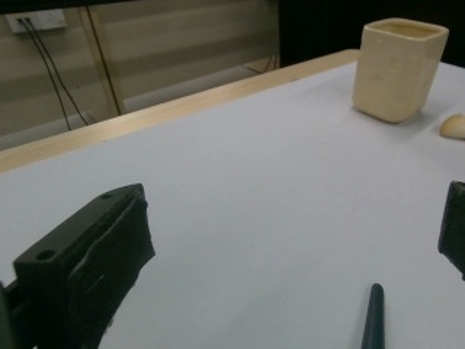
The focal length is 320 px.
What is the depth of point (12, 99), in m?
1.164
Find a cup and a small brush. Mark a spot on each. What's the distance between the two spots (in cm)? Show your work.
Cup: at (403, 42), depth ≈ 34.8 cm
Small brush: at (458, 127), depth ≈ 37.5 cm
Gap across the image ≈ 11.9 cm
Depth gap = 37.5 - 34.8 = 2.7 cm
Total distance = √(gap across the image² + depth gap²) = √(11.9² + 2.7²) = 12.2 cm
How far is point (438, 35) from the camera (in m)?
0.353
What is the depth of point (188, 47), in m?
1.544
